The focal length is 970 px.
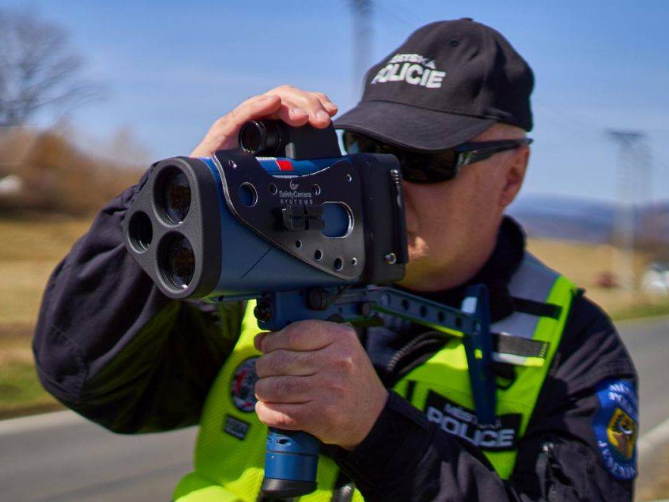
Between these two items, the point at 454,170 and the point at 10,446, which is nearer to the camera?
the point at 454,170

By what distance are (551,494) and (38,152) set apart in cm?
1803

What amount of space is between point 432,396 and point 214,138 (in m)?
0.60

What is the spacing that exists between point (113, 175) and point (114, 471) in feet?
43.2

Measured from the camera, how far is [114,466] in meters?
6.67

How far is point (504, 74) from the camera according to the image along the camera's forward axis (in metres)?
1.82

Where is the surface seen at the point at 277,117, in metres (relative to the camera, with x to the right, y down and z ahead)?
(-0.09, -0.20, 1.46)

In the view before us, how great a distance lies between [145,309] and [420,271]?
0.52m

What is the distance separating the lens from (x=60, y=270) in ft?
5.59

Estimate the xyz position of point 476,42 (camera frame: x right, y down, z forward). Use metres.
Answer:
(0.27, -0.40, 1.84)

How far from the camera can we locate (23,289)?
52.4 ft

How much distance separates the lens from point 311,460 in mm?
1331

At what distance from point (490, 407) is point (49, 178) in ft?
58.7

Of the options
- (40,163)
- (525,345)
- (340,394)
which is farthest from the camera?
(40,163)

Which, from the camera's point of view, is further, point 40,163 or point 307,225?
point 40,163

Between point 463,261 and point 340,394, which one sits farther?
point 463,261

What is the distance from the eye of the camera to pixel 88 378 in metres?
1.71

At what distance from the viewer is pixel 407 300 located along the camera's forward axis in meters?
1.79

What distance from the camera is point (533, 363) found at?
5.63ft

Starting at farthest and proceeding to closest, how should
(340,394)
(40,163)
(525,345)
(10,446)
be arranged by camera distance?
(40,163)
(10,446)
(525,345)
(340,394)

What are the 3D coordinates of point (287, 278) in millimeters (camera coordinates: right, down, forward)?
(-64, 37, 1314)

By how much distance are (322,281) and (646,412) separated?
34.0ft

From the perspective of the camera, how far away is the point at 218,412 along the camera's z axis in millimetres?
1770
